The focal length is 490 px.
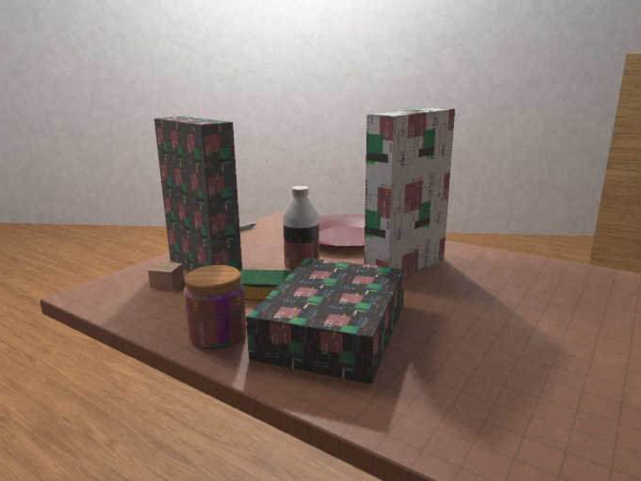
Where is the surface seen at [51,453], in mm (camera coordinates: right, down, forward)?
(-761, 604, 1354)

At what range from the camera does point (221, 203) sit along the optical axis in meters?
0.813

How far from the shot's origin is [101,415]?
1510 mm

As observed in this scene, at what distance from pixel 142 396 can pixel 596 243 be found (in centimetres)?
199.2

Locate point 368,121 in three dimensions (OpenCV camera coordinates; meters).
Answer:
(0.079, -0.194, 0.800)

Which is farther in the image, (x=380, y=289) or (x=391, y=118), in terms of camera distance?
(x=391, y=118)

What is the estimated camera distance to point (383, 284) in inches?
27.95

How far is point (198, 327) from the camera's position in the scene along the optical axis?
652 millimetres

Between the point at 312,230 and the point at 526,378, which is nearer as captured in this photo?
the point at 526,378

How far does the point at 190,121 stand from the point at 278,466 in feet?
3.150

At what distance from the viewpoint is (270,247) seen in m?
1.063

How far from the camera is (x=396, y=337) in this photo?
695mm

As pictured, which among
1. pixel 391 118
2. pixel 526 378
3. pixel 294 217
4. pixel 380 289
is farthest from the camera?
pixel 294 217

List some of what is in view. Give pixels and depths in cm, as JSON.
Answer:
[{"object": "jar", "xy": [215, 306], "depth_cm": 63.9}, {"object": "block", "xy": [166, 275], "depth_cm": 84.8}, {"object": "box", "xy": [328, 319], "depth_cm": 61.1}, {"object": "bottle", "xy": [300, 229], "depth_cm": 86.7}]

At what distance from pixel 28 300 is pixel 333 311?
7.278 feet

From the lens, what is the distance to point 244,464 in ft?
4.338

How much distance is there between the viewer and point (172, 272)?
33.37 inches

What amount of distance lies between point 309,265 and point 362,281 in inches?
4.01
